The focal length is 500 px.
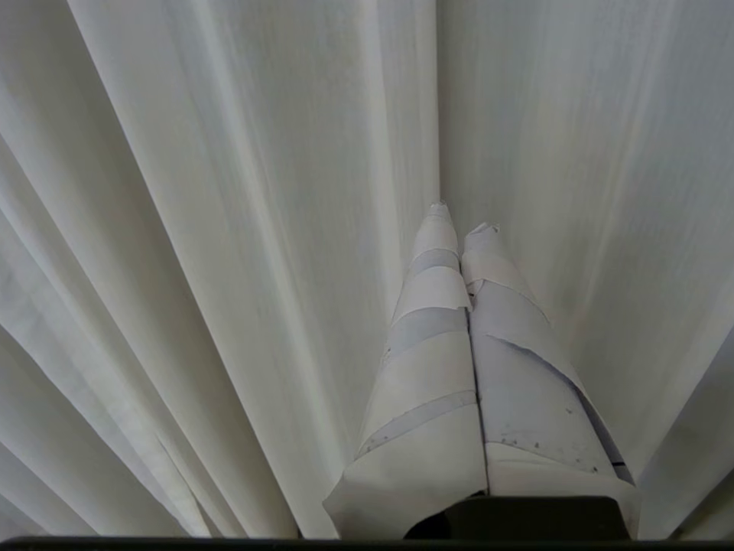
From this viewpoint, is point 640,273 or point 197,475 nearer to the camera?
point 640,273

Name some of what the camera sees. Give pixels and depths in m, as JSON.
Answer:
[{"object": "curtains", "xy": [232, 229], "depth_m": 0.452}]

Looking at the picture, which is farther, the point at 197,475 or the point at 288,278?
the point at 197,475

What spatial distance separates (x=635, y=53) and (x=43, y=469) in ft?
2.630

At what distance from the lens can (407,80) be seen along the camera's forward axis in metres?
0.341

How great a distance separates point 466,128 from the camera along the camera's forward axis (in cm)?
37.2

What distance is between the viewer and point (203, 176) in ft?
1.341

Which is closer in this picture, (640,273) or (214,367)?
(640,273)

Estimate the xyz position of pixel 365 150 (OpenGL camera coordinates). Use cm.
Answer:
(0.0, 9.6, -38.5)

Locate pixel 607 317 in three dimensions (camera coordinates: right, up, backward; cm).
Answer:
(22.8, -4.0, -45.0)

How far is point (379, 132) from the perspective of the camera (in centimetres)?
37.2

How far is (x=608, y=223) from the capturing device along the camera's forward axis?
1.289 ft

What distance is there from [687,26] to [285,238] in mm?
334

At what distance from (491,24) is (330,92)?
4.62 inches

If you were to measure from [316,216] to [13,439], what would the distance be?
490mm

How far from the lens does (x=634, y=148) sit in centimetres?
34.3

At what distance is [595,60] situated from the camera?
31.4 centimetres

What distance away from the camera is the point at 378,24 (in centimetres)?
32.1
